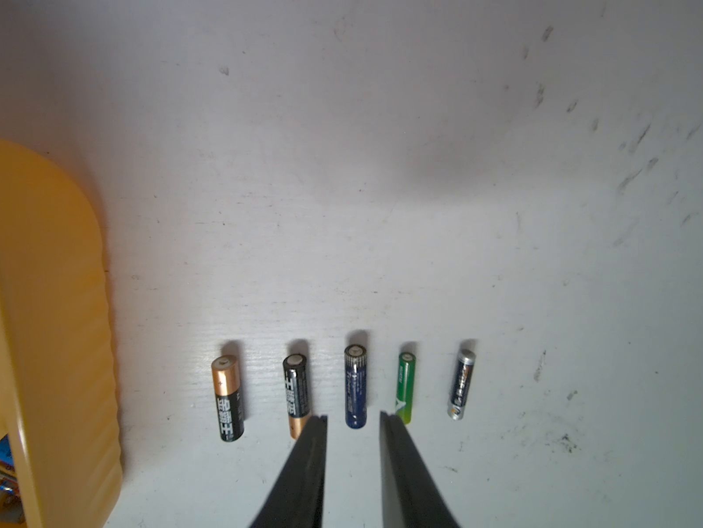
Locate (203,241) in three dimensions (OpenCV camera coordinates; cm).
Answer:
(-7.8, -1.1, 15.5)

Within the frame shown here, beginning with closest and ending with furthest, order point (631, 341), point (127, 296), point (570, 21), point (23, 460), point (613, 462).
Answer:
1. point (23, 460)
2. point (570, 21)
3. point (127, 296)
4. point (631, 341)
5. point (613, 462)

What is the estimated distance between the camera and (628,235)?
0.549 ft

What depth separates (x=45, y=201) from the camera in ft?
0.38

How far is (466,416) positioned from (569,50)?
198 mm

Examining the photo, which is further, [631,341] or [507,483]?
[507,483]

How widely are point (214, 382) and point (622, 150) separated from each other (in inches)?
9.77

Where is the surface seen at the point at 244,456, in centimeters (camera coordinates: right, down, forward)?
(-7.2, 11.9, 19.7)

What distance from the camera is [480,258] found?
0.546ft

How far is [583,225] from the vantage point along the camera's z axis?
164 mm

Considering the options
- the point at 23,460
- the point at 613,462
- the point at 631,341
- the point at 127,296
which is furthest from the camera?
the point at 613,462

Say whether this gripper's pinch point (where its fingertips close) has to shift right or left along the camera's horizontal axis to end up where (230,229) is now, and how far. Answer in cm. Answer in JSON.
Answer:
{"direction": "left", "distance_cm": 6.3}

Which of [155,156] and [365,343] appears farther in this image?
[365,343]

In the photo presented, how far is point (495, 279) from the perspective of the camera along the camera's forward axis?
0.559 feet

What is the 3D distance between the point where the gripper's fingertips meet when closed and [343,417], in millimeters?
105

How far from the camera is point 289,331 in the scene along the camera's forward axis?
173 mm

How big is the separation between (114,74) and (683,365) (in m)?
0.36

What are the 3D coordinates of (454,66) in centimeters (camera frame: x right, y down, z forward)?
(4.9, -8.6, 13.9)

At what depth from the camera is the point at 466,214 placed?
6.26 inches

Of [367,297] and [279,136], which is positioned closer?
[279,136]

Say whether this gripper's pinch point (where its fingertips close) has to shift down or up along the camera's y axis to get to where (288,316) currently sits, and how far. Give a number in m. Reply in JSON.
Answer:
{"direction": "up", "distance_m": 0.022}

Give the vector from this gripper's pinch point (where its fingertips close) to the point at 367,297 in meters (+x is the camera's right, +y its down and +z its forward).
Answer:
(0.009, -0.032, 0.074)

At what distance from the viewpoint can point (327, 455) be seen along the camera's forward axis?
0.656ft

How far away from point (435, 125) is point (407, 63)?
2.9 cm

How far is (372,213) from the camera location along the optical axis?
15.6 cm

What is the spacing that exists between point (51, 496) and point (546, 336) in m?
0.26

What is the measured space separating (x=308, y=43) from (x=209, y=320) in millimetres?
142
